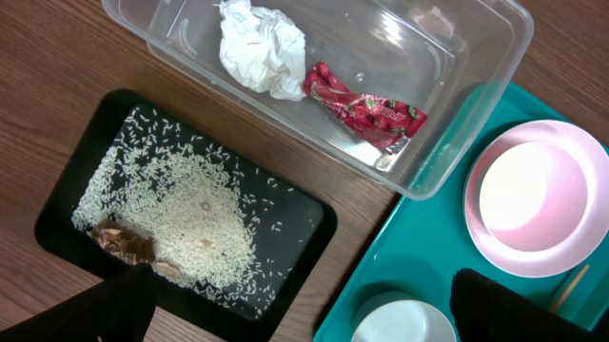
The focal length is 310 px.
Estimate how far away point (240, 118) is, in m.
0.35
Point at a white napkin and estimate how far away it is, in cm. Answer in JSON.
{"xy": [263, 38], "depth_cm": 30.6}
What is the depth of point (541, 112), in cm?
36.6
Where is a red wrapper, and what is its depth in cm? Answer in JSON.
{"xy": [382, 119], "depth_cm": 30.6}
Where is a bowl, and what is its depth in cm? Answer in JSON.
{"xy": [396, 318], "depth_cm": 37.4}
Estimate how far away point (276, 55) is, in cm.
30.9
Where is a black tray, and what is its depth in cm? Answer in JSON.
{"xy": [295, 247], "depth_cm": 36.5}
